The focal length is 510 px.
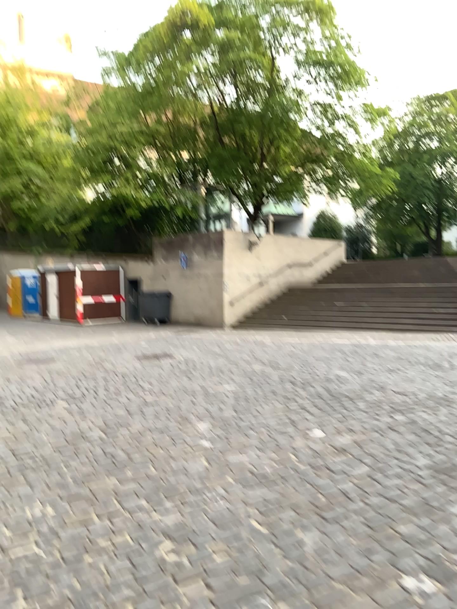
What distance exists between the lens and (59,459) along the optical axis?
4156 millimetres

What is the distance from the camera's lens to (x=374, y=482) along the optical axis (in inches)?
136

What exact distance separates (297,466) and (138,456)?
51.0 inches

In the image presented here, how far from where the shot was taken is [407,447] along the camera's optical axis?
410cm

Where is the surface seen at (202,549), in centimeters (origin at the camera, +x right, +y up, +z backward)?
(-14, -130, -269)

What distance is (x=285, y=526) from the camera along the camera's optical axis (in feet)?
9.57

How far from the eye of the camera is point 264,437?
449cm

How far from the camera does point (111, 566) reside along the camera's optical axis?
2.57 m

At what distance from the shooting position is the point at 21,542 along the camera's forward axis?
284 centimetres

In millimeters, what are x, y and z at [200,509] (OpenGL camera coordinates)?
(-182, -1276, -3146)

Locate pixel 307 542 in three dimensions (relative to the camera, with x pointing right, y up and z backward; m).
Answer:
(0.42, -1.29, -2.74)

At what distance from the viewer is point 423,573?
242 centimetres

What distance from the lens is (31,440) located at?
4684 millimetres

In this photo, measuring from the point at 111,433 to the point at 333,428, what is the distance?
207cm
